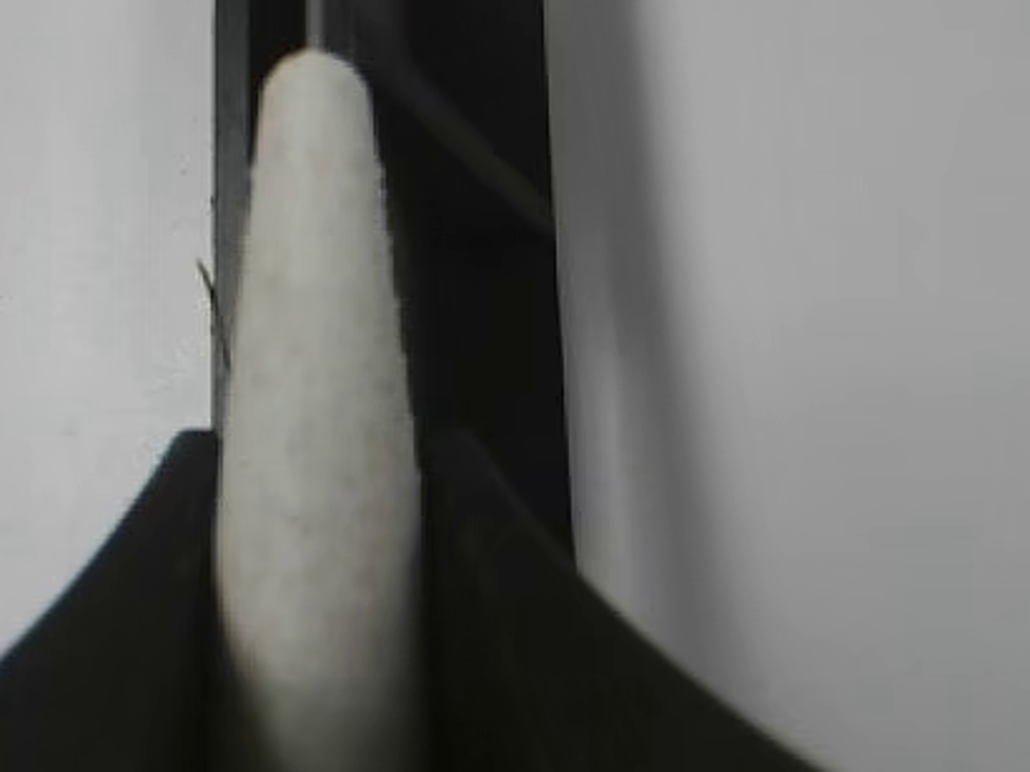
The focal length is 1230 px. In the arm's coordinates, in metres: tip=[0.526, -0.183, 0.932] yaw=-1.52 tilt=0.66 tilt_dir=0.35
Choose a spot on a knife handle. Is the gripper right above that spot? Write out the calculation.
Knife handle: at (322, 394)
Where the gripper would land: (325, 527)
Gap right in the image ≈ 0.006 m
Gap up in the image ≈ 0.011 m
Image right, in the arm's axes = (cos(yaw), sin(yaw)) = (cos(-1.52), sin(-1.52)) = (0.051, -0.999)
Image up, in the arm's axes = (-sin(yaw), cos(yaw)) = (0.999, 0.051)
Move = gap right × image right + gap up × image up = 0.006 × (0.051, -0.999) + 0.011 × (0.999, 0.051) = (0.011, -0.005) m
Target = tip + move = (0.526, -0.183) + (0.011, -0.005) = (0.537, -0.188) m
Distance to move = √(0.011² + (-0.005)²) = 0.012 m
Lined up (within 0.02 m)? 0.012 < 0.02, so yes
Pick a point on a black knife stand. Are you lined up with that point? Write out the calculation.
Black knife stand: at (472, 91)
Where the gripper would land: (325, 527)
Gap right in the image ≈ 0.005 m
Gap up in the image ≈ 0.097 m
Image right, in the arm's axes = (cos(yaw), sin(yaw)) = (cos(-1.52), sin(-1.52)) = (0.051, -0.999)
Image up, in the arm's axes = (-sin(yaw), cos(yaw)) = (0.999, 0.051)
Move = gap right × image right + gap up × image up = 0.005 × (0.051, -0.999) + 0.097 × (0.999, 0.051) = (0.097, 0.000) m
Target = tip + move = (0.526, -0.183) + (0.097, 0.000) = (0.623, -0.183) m
Distance to move = √(0.097² + 0.000²) = 0.097 m
Lined up (within 0.02 m)? 0.097 ≥ 0.02, so no
